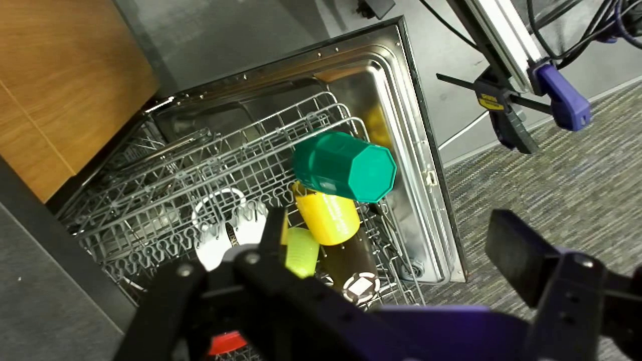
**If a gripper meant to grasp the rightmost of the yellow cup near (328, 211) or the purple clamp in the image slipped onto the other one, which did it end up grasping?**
The yellow cup.

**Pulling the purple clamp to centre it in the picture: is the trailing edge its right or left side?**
Right.

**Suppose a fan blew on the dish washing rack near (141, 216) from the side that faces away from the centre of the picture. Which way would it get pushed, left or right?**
Right.

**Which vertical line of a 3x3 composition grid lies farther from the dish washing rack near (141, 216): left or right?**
Right.

